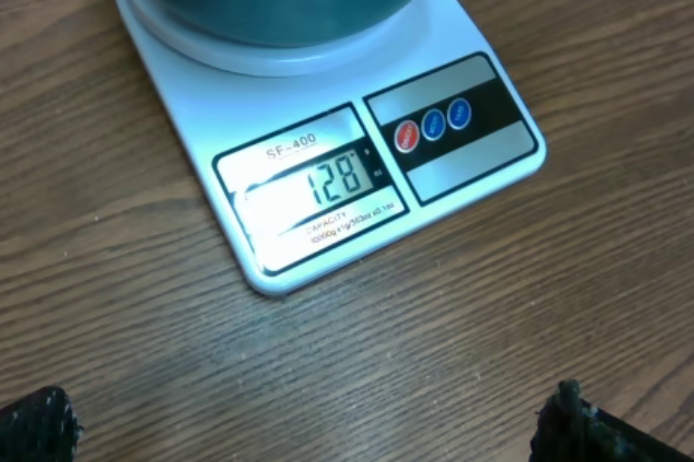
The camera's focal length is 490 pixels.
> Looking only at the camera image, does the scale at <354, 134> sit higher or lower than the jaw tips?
Higher.
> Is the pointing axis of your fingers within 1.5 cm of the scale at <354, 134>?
no
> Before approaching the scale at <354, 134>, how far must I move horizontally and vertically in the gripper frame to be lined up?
Right 0.018 m and up 0.021 m.
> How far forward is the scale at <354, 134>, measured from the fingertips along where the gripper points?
Roughly 0.142 m.
